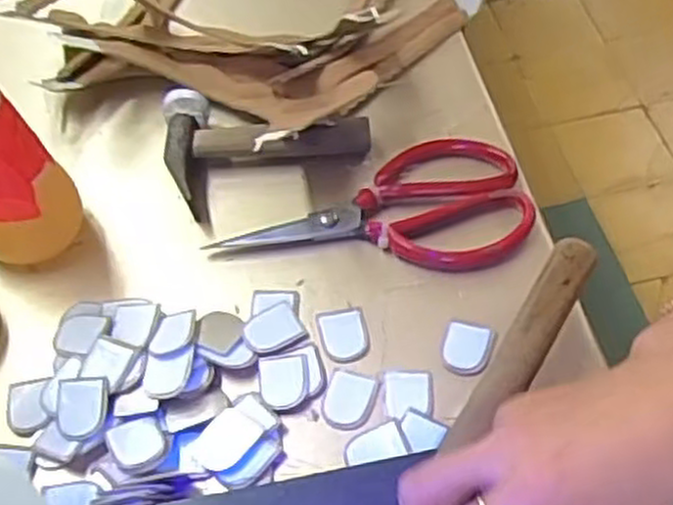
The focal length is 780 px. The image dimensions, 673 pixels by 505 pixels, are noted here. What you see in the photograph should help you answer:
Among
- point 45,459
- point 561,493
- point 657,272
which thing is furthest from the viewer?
point 657,272

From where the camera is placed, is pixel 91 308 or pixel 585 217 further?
pixel 585 217

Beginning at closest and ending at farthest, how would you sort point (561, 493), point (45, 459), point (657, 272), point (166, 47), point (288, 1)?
point (561, 493)
point (45, 459)
point (166, 47)
point (288, 1)
point (657, 272)

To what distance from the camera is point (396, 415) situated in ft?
1.342

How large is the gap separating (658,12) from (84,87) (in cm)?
144.9

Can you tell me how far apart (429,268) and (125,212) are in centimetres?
19.7

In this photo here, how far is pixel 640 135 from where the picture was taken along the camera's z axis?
148.2cm

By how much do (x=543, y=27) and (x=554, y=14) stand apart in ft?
0.170

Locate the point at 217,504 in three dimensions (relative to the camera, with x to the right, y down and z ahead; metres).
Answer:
(-0.056, 0.119, 0.370)

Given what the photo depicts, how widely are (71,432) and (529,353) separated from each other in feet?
0.778

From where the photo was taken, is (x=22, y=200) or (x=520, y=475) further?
(x=22, y=200)

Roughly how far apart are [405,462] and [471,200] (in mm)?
185

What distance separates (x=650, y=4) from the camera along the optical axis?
1682mm

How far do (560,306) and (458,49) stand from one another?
0.839 ft

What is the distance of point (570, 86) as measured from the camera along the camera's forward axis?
1.578 m

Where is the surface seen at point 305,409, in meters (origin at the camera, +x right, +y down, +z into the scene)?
(-0.016, 0.085, 0.421)

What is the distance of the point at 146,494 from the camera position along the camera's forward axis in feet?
1.227

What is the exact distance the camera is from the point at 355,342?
1.441ft

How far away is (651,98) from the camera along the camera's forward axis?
1.535 meters

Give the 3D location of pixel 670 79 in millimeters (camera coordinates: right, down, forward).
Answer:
(668, -345, 1547)

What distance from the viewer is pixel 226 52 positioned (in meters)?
0.575

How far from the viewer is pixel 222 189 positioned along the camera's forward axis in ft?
1.708

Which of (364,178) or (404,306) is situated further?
(364,178)
